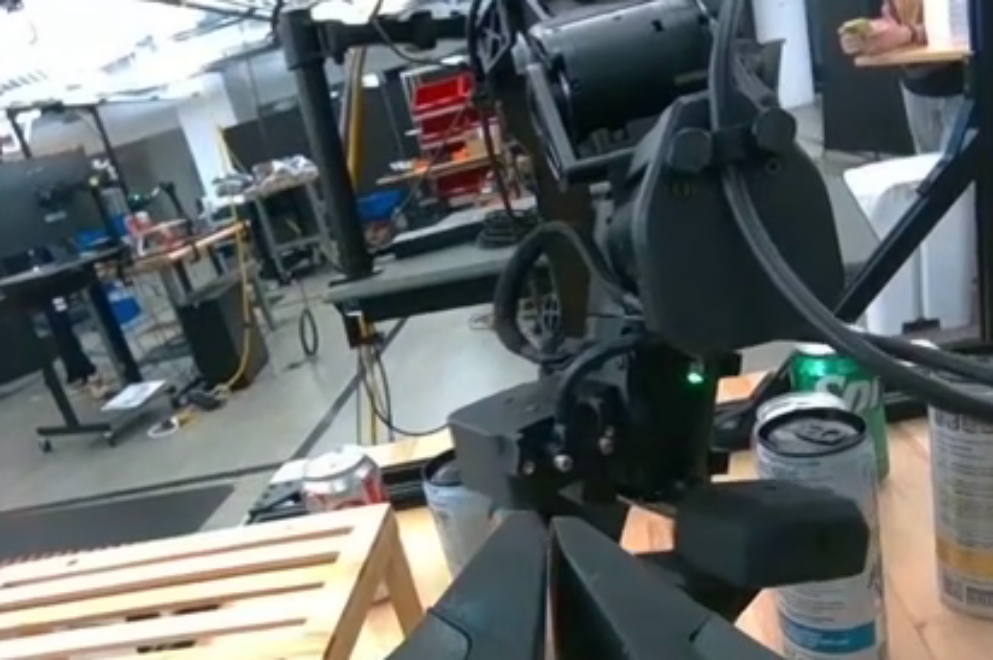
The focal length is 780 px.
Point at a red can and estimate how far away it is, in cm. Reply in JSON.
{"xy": [341, 475], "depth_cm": 61.4}
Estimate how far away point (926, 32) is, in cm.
297.7
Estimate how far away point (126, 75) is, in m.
4.88
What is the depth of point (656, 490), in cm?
30.8
